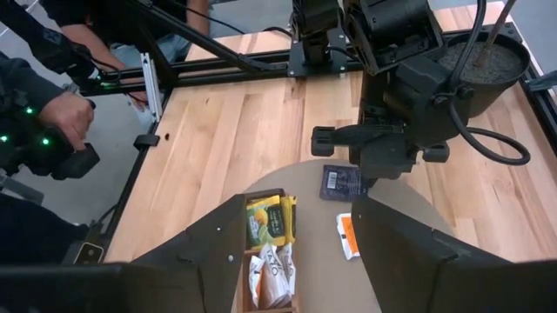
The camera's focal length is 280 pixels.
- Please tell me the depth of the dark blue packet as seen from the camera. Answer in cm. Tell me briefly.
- Maybe 46.3 centimeters.
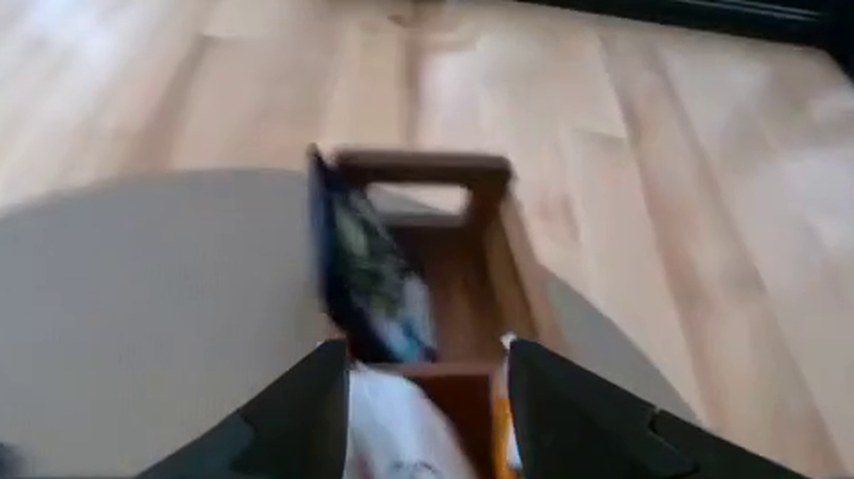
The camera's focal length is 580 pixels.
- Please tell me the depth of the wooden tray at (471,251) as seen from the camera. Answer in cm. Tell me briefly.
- Maybe 24.5 centimeters.
